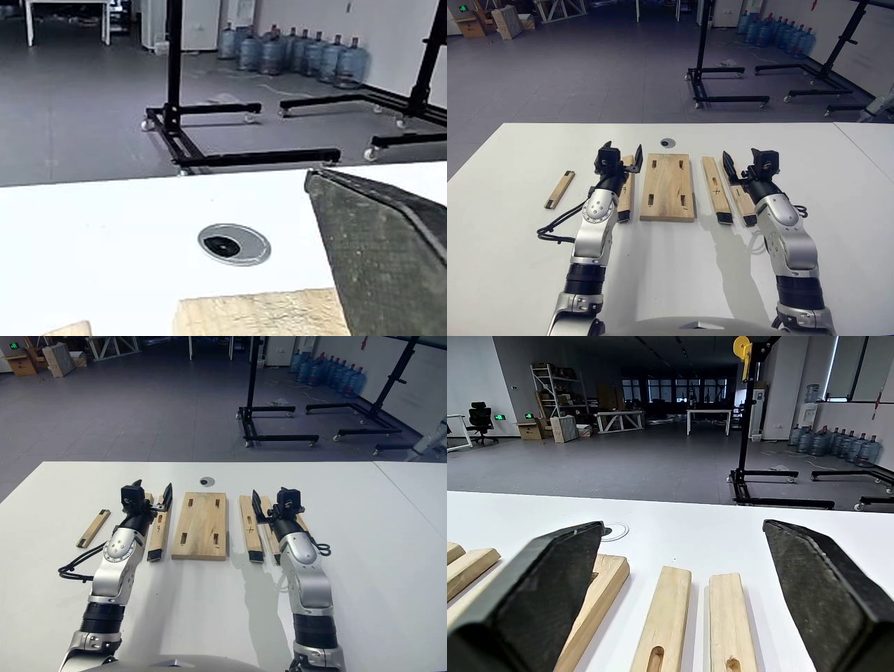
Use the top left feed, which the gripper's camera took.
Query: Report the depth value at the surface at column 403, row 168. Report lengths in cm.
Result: Maybe 54.2 centimeters.
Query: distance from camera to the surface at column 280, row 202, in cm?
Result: 44.0 centimeters, roughly.
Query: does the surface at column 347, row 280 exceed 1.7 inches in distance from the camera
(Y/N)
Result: Y.
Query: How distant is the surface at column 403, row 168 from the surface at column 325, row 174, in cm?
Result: 48.3 centimeters or so.
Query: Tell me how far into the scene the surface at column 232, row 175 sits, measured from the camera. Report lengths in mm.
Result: The depth is 484 millimeters.
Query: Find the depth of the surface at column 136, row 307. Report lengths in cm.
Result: 28.3 centimeters or so.
